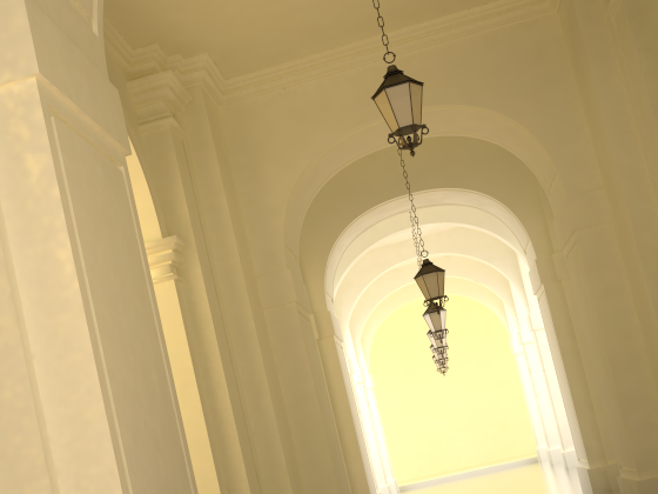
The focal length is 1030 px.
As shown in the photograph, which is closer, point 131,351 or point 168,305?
point 131,351

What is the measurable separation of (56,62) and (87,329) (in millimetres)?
1457

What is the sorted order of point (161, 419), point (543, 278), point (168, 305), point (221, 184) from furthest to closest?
point (543, 278) > point (221, 184) > point (168, 305) > point (161, 419)

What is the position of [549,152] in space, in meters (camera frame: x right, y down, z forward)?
(2.73, -1.15, 13.32)

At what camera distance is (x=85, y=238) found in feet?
16.8

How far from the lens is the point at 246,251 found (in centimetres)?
1318

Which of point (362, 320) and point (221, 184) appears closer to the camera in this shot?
point (221, 184)

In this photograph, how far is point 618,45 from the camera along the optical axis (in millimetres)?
12212

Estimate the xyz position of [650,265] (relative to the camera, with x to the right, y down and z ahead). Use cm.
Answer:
(361, 23, 1193)

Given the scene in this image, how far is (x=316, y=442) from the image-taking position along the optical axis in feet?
42.6

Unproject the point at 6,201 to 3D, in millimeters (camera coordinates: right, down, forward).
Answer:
(-1559, -219, 4951)

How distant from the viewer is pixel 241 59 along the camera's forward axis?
43.5 ft

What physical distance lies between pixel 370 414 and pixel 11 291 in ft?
85.3

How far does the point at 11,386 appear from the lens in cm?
468

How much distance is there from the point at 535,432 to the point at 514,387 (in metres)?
5.73

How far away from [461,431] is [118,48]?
2949 cm

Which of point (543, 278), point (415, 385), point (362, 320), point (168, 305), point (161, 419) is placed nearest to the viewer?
point (161, 419)

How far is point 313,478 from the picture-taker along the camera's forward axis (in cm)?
1291

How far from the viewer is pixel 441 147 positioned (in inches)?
713

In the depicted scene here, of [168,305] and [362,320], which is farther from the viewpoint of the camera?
[362,320]

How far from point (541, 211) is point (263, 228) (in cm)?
605

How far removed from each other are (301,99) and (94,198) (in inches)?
336

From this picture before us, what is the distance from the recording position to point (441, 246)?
2697cm
